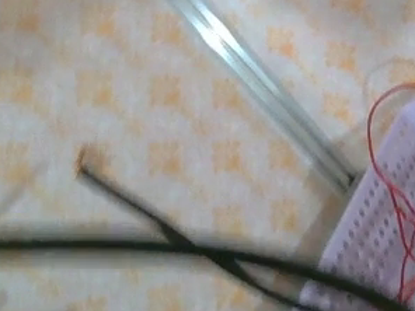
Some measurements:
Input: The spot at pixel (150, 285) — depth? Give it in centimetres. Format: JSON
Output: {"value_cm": 70.4}
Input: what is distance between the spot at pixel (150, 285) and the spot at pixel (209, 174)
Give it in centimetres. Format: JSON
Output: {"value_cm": 17.1}
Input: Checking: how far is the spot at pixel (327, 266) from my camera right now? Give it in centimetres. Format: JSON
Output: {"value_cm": 48.4}
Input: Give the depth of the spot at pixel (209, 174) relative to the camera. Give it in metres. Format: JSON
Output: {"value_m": 0.775}
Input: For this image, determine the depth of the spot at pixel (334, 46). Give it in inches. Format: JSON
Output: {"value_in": 28.0}
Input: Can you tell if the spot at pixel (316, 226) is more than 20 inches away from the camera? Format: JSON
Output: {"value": true}
